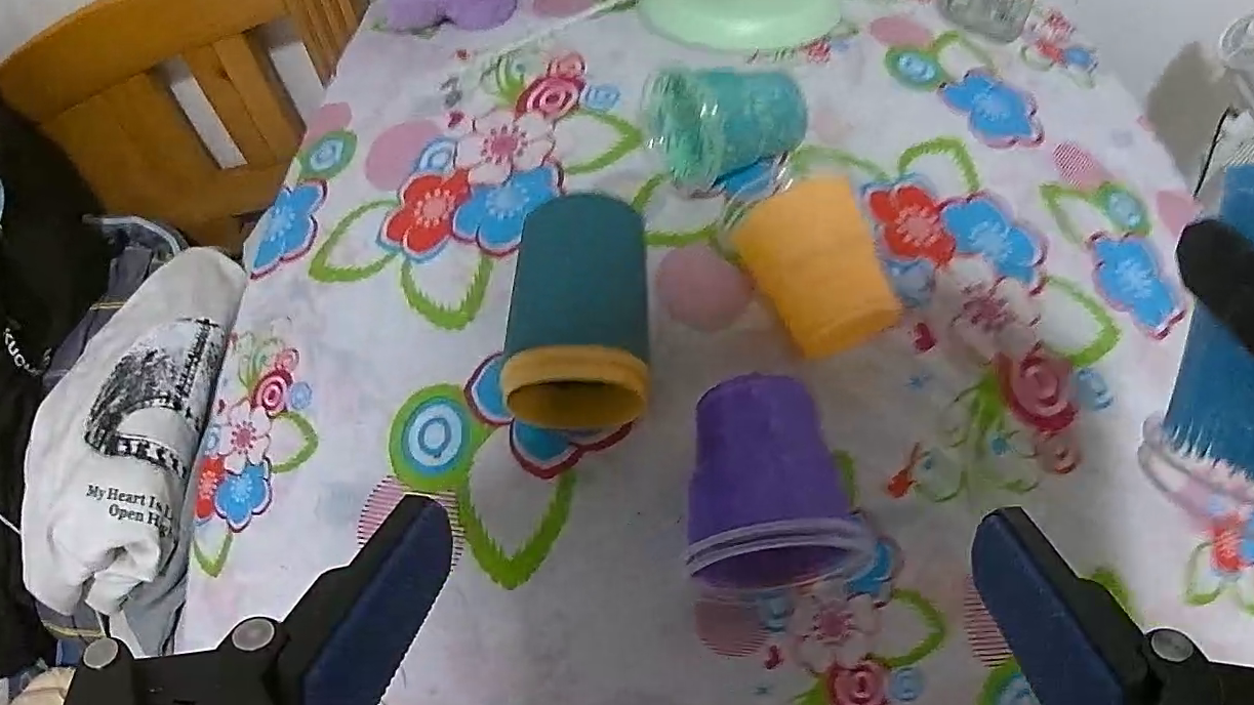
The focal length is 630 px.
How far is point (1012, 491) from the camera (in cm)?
28.4
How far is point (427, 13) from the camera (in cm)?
45.5
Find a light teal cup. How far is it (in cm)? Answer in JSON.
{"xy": [726, 118], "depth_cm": 33.1}
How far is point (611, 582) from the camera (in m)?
0.26
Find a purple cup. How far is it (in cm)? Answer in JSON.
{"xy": [762, 479], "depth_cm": 22.4}
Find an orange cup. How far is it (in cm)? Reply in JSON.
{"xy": [814, 262], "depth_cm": 28.5}
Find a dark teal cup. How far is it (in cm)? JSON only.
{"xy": [578, 313], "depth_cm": 26.7}
